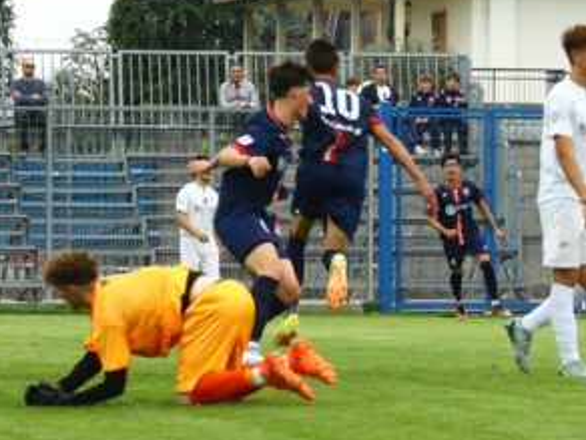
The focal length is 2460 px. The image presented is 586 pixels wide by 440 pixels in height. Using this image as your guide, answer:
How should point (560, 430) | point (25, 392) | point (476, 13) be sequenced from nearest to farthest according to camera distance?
point (560, 430)
point (25, 392)
point (476, 13)

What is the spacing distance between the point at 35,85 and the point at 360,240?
5267 millimetres

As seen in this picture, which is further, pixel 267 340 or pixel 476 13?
pixel 476 13

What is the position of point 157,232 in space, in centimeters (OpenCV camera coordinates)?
(-198, 18, 3605)

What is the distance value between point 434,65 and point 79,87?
6287 mm

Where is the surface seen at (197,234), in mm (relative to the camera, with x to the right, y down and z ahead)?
(-1100, 162, 28454)

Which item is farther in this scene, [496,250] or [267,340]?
[496,250]

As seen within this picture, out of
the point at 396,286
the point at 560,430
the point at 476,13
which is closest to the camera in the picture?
the point at 560,430

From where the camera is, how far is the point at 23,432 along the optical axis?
1190cm

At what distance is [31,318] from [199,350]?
16.9 m

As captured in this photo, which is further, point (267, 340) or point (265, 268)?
point (267, 340)

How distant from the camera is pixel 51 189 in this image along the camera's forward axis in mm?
35422

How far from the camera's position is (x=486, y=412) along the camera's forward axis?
42.5 feet

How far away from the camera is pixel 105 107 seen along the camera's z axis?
35973 mm

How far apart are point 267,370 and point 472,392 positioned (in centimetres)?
177

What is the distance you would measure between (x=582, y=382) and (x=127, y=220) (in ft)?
68.9

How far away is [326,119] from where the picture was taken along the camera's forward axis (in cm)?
1736

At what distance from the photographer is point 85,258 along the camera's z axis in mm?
13065

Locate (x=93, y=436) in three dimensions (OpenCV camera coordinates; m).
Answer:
(-0.94, 1.02, 11.66)

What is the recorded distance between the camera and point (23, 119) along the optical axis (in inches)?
1416

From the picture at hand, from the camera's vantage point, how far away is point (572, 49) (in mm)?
15634

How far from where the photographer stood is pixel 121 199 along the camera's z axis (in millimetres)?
36165

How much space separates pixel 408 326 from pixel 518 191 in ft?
24.6
